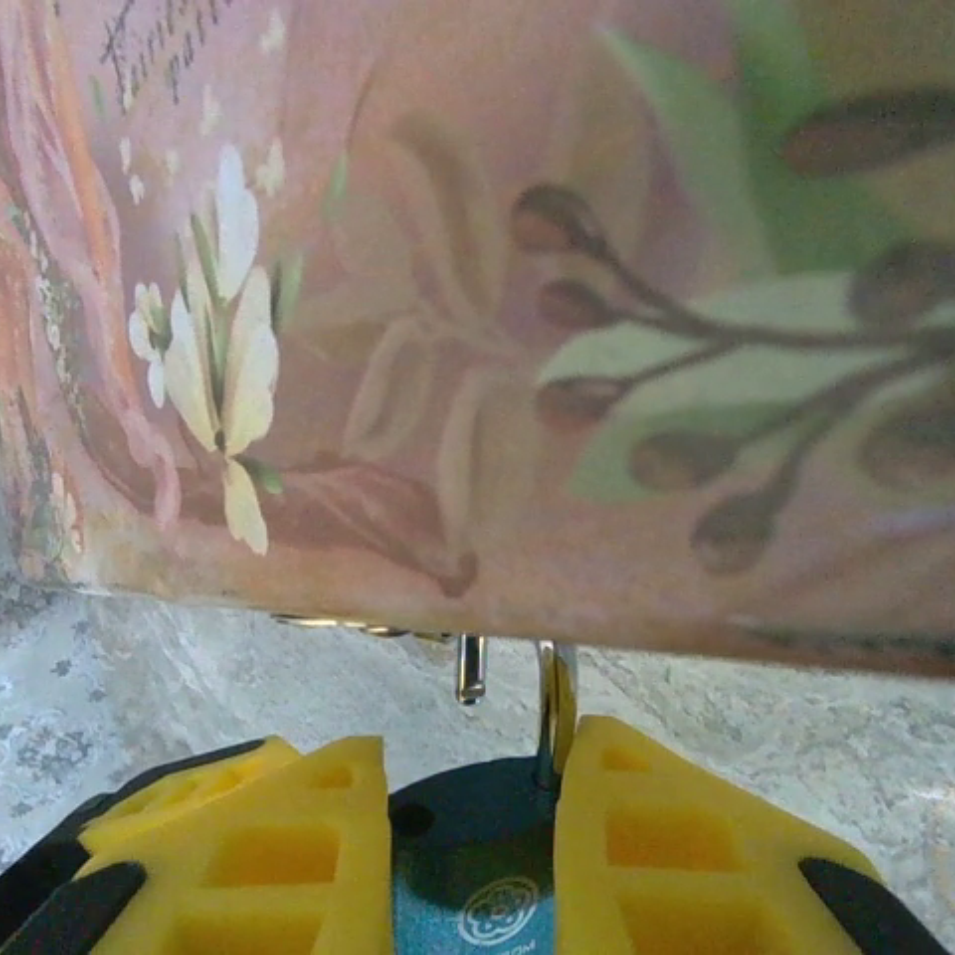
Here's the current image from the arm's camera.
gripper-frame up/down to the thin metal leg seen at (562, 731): up by 10 mm
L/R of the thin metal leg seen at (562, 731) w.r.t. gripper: right
